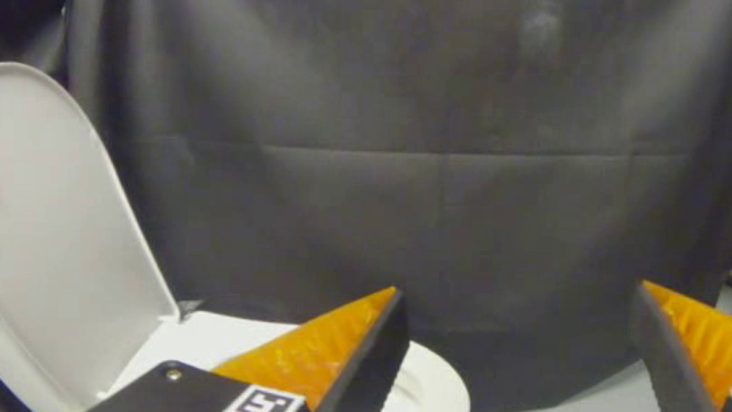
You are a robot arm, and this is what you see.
How far away from the viewer does the point at (614, 68) sit? Answer: That's 0.69 m.
Tell me by how much the point at (306, 281) is farther from the camera than the point at (570, 42). Answer: 0.24 m, approximately.
Is the point at (316, 60) at a shallower depth than the point at (458, 355)? Answer yes or no. Answer: Yes.
What depth would a depth sensor at the camera report for the black cloth wall seen at (515, 163)? Answer: Roughly 0.77 m from the viewpoint.
how far away is the point at (398, 92) from the camera in this shot Answer: Looks like 0.75 m.
Find the distance between the point at (166, 79) and the camera. Answer: Maybe 0.80 m.
